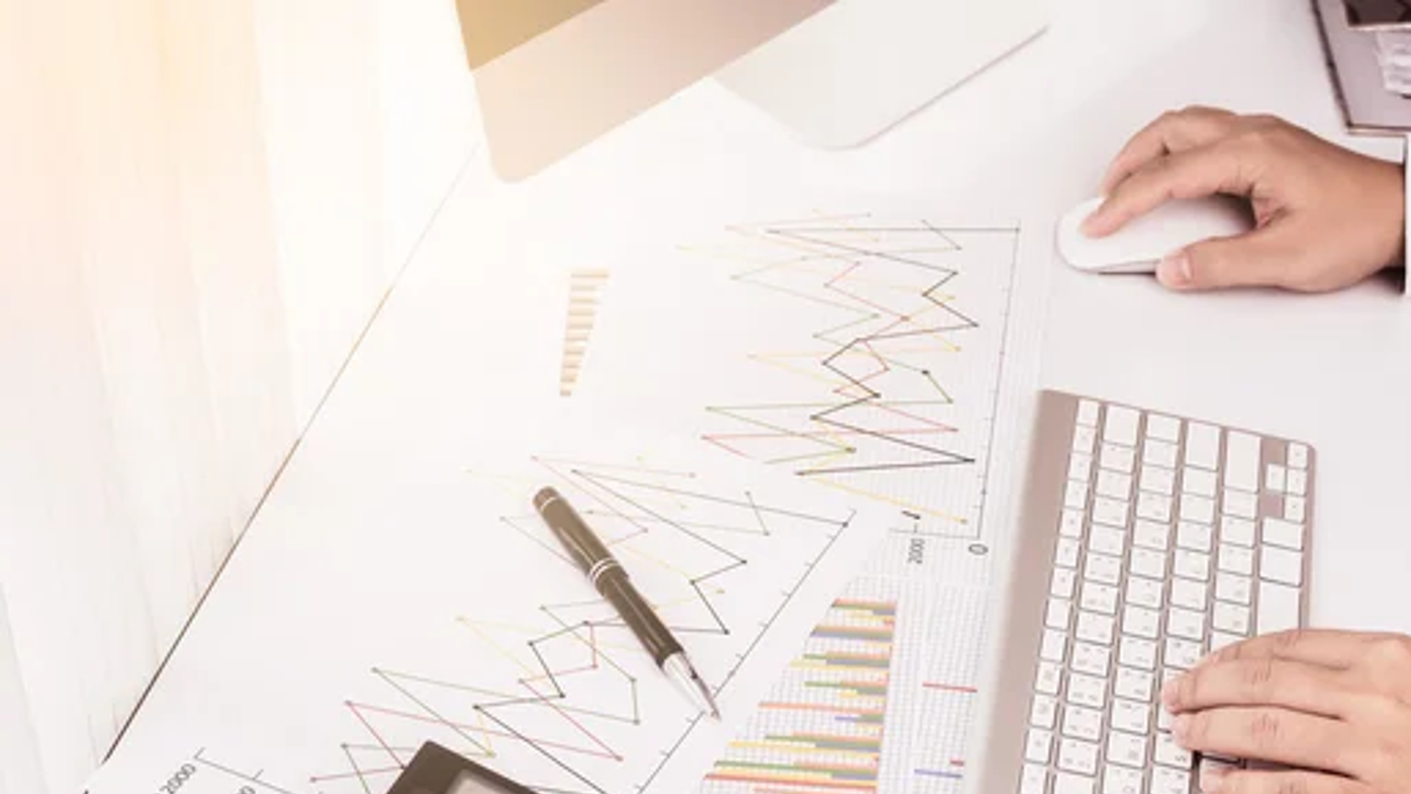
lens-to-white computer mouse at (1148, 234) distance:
1.64 metres
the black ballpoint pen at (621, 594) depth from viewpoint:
1.41 metres
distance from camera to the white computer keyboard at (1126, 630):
1.40 metres
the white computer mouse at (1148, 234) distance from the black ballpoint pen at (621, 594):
0.44 metres
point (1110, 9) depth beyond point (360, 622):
0.46 metres
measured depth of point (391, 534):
1.46 metres
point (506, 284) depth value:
1.63 metres
